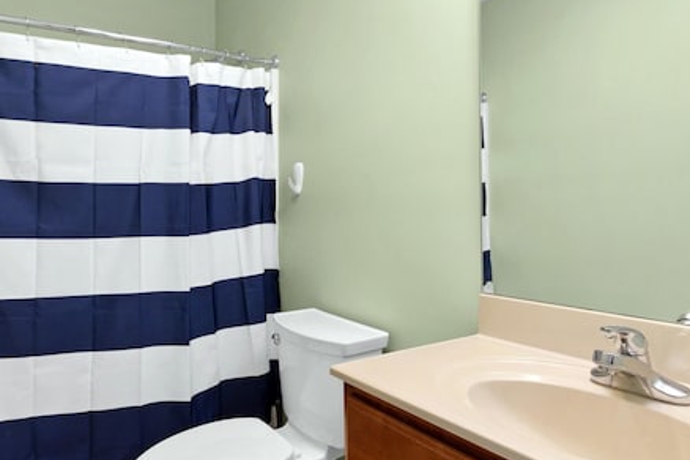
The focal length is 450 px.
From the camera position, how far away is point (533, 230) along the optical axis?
3.85 feet

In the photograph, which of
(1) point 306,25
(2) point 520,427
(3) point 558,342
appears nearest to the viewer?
(2) point 520,427

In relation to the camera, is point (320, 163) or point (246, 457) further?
point (320, 163)

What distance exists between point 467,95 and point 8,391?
1686mm

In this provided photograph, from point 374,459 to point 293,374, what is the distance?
2.11 feet

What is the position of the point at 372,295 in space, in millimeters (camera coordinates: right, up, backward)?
(84, -222, -1506)

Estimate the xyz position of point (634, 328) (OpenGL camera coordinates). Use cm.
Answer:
(57, -20, -96)

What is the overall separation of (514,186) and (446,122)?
0.26 meters

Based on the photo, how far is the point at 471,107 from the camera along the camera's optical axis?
4.12 feet

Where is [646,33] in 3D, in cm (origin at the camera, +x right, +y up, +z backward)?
(58, 38, -100)

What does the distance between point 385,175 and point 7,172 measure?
125 cm

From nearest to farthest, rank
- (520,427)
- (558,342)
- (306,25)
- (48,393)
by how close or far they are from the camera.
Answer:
1. (520,427)
2. (558,342)
3. (48,393)
4. (306,25)

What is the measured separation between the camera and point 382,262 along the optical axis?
148cm

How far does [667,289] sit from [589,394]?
262 mm

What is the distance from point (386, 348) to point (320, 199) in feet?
2.07

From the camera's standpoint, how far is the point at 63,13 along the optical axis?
7.00 ft

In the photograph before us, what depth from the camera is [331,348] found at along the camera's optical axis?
4.37ft

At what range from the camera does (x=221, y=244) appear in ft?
5.87

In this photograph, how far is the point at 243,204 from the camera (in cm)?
188

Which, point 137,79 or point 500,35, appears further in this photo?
point 137,79

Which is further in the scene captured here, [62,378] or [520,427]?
[62,378]

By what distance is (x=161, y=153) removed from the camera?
164cm

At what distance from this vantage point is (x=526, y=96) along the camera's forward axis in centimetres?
119
